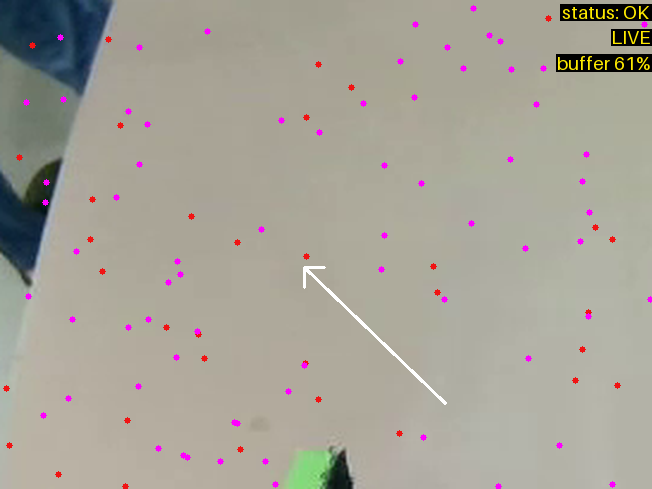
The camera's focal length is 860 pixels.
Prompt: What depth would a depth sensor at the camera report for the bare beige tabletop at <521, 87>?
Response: 55.9 centimeters

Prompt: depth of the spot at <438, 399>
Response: 48.9 centimeters

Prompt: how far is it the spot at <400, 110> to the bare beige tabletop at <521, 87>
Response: 8.4 centimeters

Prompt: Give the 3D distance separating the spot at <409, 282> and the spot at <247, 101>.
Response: 19.1 centimeters

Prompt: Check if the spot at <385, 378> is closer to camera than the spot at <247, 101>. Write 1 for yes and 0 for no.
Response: 1

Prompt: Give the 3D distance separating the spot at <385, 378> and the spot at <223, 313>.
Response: 11.7 centimeters

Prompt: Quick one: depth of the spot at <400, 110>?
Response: 57.9 centimeters

